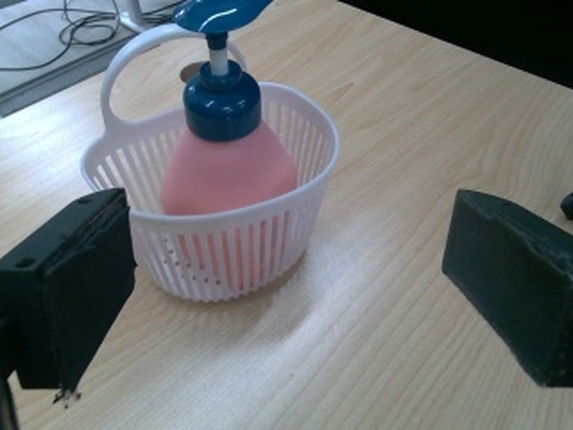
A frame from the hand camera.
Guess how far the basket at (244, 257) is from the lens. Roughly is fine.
Approximately 9 in.
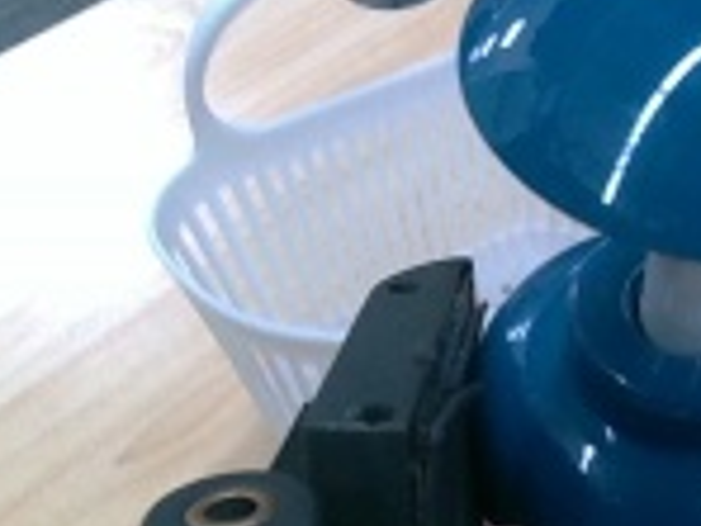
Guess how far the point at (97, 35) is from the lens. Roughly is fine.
Approximately 20 in.
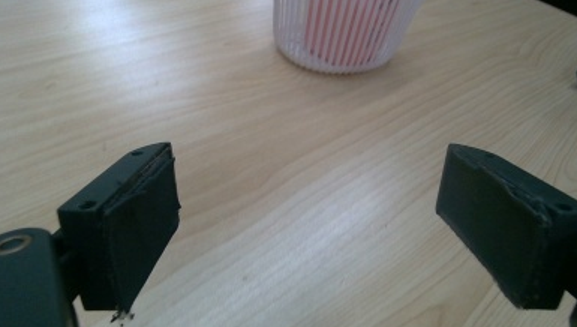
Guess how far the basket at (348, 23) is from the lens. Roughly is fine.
Approximately 10 in.
